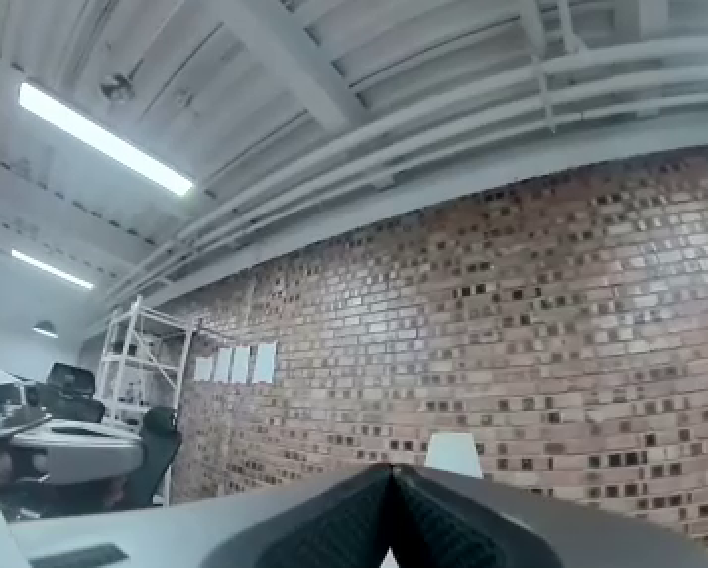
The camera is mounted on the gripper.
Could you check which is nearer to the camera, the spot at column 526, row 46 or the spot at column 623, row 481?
The spot at column 623, row 481
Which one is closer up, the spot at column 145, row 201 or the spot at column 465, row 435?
The spot at column 465, row 435
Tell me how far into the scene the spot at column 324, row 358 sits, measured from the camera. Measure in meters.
1.7 m
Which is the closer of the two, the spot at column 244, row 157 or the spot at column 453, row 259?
The spot at column 453, row 259
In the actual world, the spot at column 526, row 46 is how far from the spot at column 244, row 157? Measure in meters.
1.9 m
